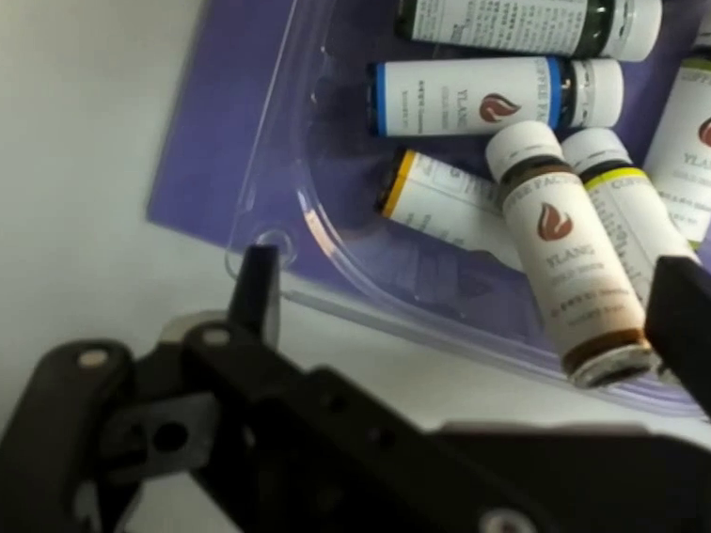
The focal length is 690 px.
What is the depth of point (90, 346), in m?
0.109
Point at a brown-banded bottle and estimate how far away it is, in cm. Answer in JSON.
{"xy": [570, 261], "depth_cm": 18.0}
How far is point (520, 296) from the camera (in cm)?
24.2
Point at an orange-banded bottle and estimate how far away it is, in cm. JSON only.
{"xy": [437, 199], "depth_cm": 21.9}
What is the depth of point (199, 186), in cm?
25.1
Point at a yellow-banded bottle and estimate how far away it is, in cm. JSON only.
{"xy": [632, 218], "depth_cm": 19.5}
